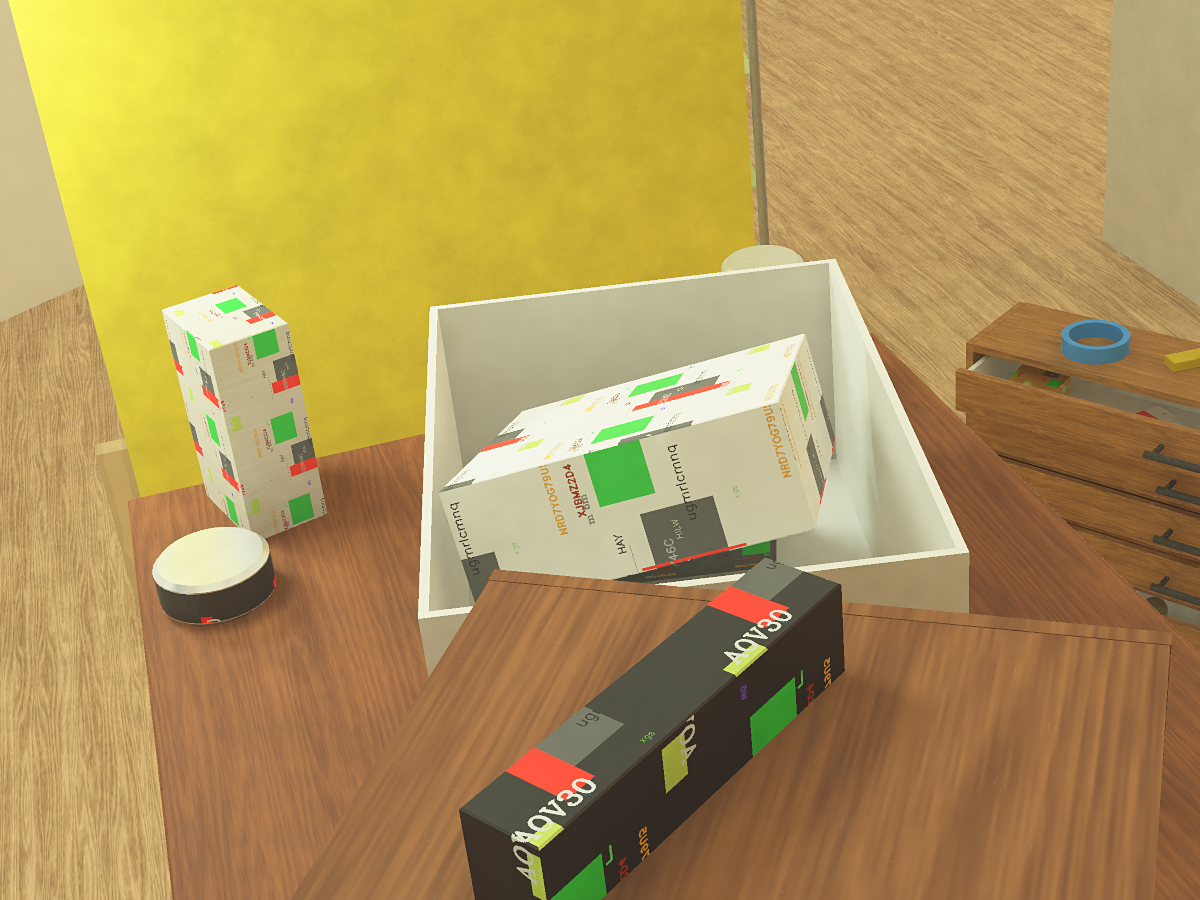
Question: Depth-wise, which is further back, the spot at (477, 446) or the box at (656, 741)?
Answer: the spot at (477, 446)

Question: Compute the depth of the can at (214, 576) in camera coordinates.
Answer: 127 cm

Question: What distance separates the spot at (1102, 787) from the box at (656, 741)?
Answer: 17 cm

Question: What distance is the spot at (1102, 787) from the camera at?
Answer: 67 cm

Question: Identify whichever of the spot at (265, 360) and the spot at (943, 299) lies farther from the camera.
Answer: the spot at (943, 299)

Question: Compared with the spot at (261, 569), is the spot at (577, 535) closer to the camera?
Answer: yes

